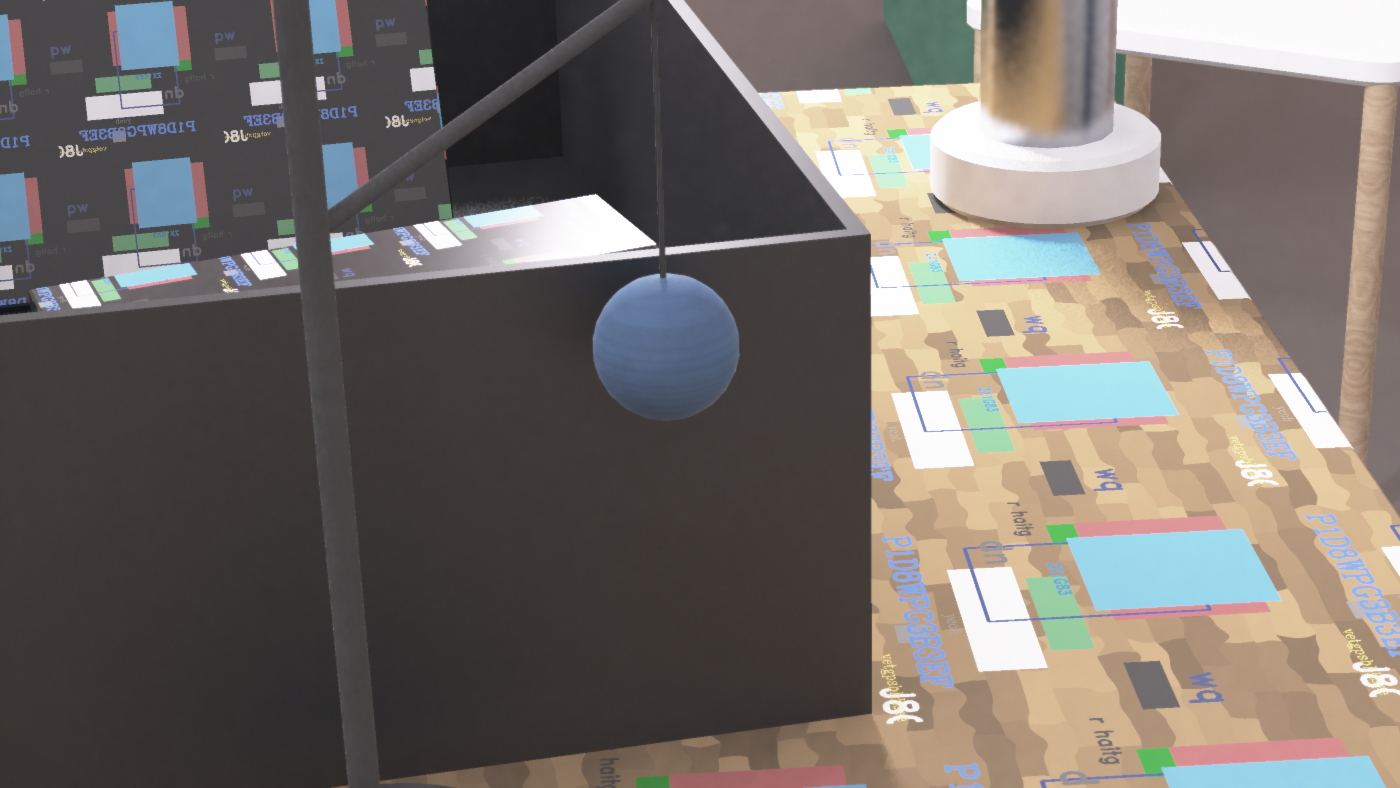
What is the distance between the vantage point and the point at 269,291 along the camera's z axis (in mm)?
768

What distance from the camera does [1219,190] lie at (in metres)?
3.323

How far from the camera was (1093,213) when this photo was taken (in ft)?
4.196

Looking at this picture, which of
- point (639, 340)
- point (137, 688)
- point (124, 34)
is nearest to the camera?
point (639, 340)

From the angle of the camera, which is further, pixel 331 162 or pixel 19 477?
pixel 331 162

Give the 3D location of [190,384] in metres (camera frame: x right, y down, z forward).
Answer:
(-0.151, -0.003, 0.771)

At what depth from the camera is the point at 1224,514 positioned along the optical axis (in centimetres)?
99.4

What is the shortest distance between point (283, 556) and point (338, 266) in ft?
0.346

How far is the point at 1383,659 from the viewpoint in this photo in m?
0.891

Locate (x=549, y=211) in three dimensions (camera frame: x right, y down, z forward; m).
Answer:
(-0.052, -0.063, 0.894)

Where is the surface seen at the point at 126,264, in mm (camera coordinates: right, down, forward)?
(-250, -57, 1138)

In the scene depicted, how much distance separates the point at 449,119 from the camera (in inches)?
54.18

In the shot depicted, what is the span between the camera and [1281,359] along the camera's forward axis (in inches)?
44.42

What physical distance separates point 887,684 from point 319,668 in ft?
0.641

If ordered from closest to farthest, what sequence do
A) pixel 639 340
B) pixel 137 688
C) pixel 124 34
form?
pixel 639 340 < pixel 137 688 < pixel 124 34

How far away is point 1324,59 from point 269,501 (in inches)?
66.18

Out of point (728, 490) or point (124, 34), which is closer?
point (728, 490)

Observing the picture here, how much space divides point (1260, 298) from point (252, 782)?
2.307 m

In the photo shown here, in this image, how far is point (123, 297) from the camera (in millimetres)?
831

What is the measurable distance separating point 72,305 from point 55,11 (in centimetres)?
36.3

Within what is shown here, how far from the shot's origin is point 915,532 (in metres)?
0.988

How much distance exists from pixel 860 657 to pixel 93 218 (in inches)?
17.89
